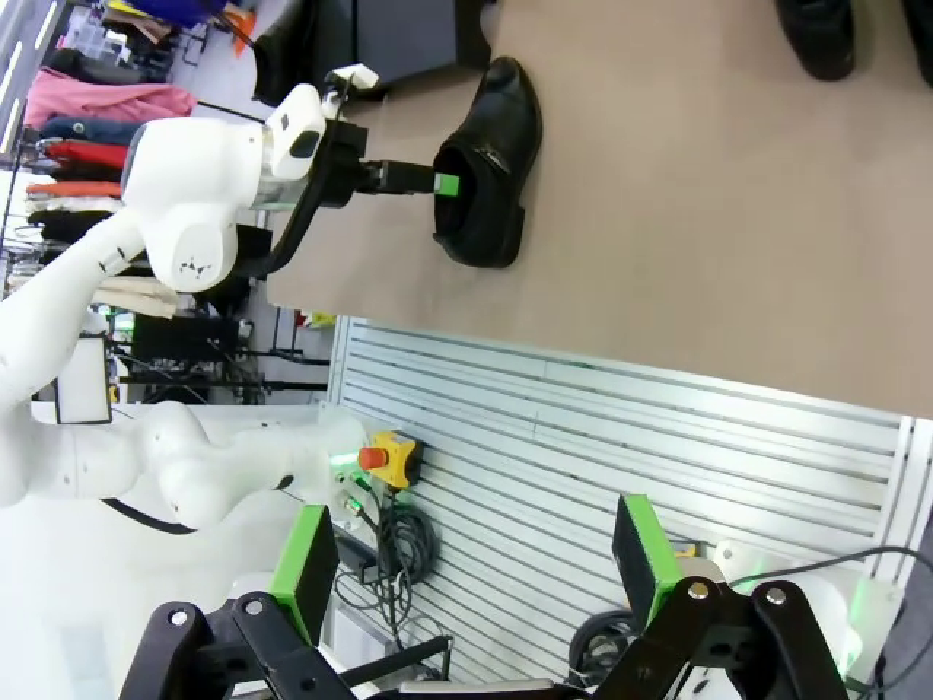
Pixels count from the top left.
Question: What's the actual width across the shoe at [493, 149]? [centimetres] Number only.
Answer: 10.4

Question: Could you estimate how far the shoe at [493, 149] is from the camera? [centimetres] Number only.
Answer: 54.7

